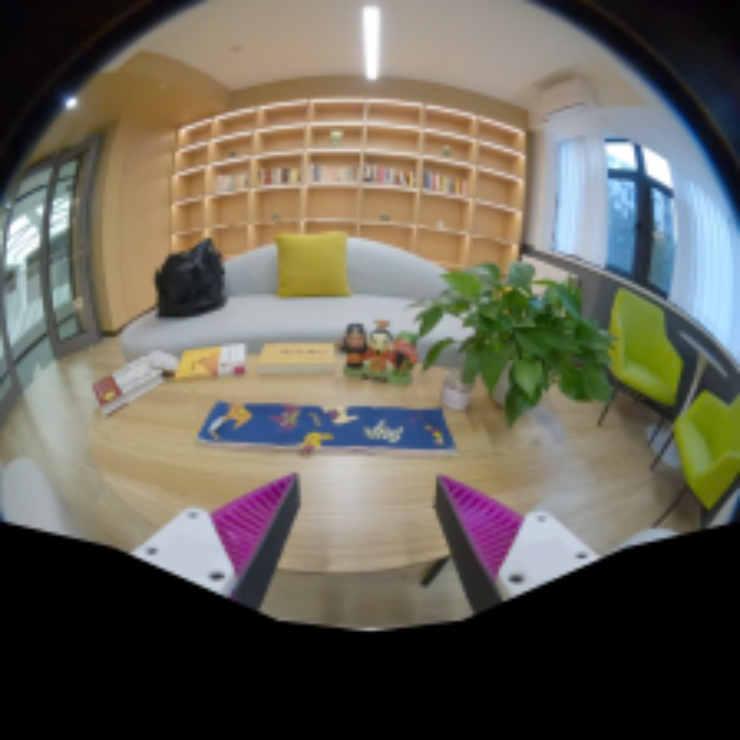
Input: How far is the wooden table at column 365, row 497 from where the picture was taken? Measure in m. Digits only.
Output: 0.419
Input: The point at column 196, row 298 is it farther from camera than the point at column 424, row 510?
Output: yep
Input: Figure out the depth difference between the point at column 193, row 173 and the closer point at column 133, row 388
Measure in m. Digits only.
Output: 1.570
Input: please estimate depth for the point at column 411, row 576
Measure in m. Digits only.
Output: 0.691
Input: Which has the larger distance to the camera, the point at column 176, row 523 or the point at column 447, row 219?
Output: point at column 447, row 219
